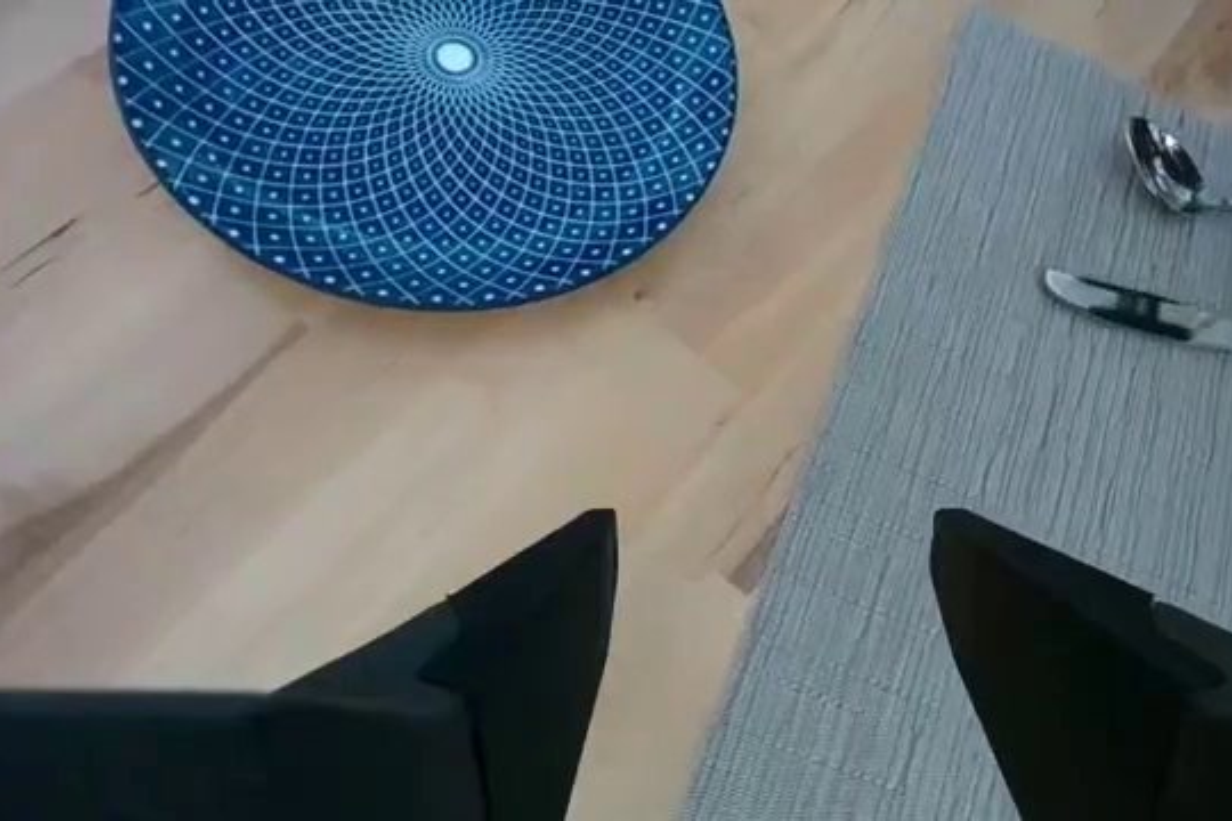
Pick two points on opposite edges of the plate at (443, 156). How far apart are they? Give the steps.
Physical size ≈ 19.9 cm
Edges: (144, 155), (722, 155)
Apparent size = 722 - 144 = 578 px
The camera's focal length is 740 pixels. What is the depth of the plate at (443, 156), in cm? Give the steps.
Depth = focal length · physical size / apparent size = 740 · 19.9 / 578 = 25.5 cm
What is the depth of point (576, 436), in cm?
26.5
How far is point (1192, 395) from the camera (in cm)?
32.6
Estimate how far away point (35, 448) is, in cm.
22.9
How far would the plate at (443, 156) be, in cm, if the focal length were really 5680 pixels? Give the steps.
Depth = focal length · physical size / apparent size = 5680 · 19.9 / 578 = 195.6 cm
